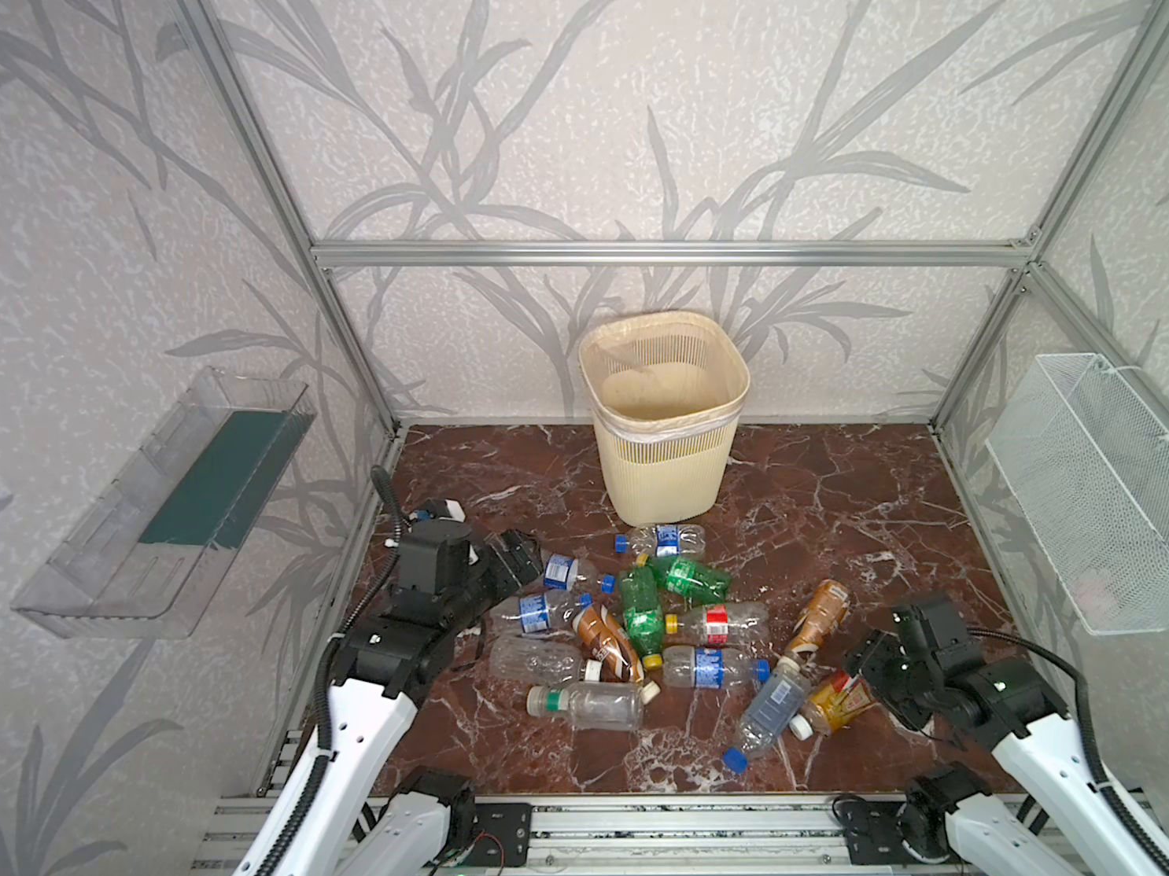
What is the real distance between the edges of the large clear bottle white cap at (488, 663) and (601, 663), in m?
0.166
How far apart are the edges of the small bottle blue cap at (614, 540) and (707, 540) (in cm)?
16.4
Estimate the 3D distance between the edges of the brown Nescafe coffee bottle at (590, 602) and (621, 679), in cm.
12.2
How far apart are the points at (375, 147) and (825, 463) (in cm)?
95.1
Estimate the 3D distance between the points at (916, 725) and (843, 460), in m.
0.589
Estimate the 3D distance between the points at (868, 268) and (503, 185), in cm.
63.6
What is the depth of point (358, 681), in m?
0.487
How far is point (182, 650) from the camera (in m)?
0.727
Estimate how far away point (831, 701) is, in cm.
80.6
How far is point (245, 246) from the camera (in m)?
0.843
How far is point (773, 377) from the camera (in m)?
1.214
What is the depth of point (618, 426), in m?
0.837
